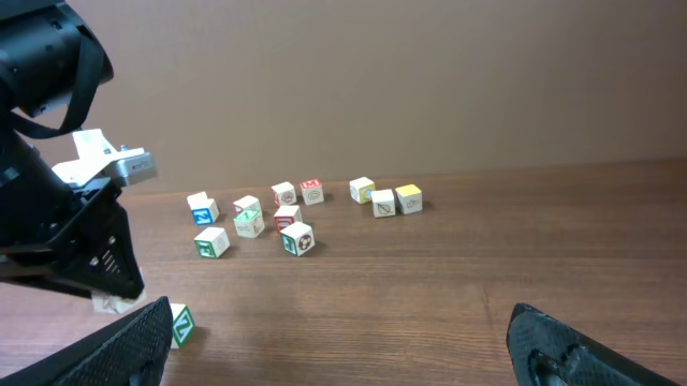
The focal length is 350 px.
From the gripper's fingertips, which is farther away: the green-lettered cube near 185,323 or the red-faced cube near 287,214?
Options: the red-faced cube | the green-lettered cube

the red-faced cube

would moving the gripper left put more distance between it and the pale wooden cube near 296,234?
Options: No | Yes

No

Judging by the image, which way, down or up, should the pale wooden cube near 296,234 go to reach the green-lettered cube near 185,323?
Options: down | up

down

